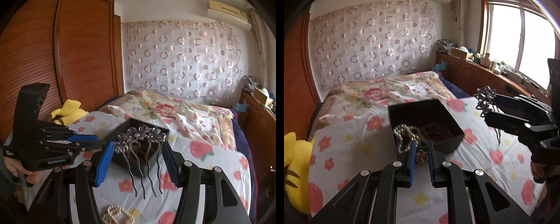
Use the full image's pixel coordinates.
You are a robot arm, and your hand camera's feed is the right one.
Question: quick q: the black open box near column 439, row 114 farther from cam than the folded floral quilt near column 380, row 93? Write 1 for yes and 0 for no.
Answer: 0

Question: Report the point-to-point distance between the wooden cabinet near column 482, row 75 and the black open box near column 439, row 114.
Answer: ~133.4cm

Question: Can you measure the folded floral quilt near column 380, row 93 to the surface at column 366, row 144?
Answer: ~79.1cm

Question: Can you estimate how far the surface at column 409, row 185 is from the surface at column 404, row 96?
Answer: ~86.5cm

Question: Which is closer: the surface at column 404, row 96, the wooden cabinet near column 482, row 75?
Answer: The surface at column 404, row 96

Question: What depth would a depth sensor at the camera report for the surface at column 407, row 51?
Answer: ~165.5cm

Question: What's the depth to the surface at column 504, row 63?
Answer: ~103.4cm

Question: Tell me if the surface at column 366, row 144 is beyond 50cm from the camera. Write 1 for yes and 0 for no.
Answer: 0

